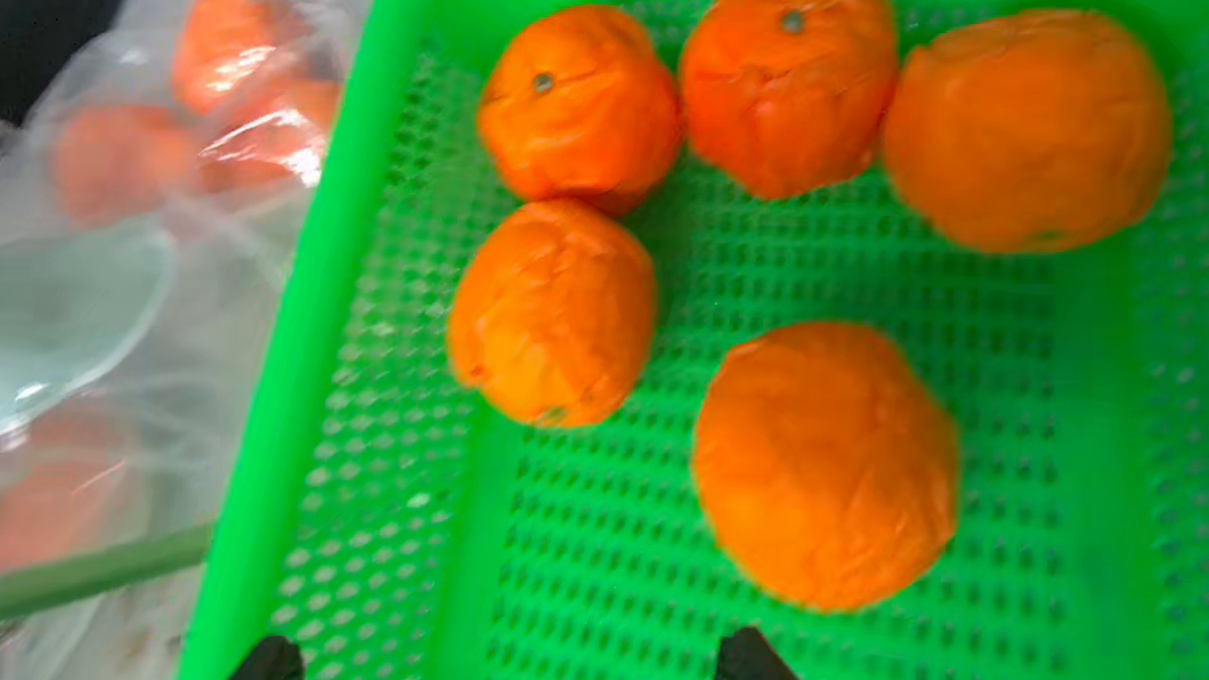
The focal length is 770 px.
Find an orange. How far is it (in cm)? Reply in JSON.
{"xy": [825, 445], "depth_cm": 19.6}
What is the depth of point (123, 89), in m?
0.404
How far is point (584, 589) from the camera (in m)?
0.263
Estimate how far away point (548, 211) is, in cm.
25.6
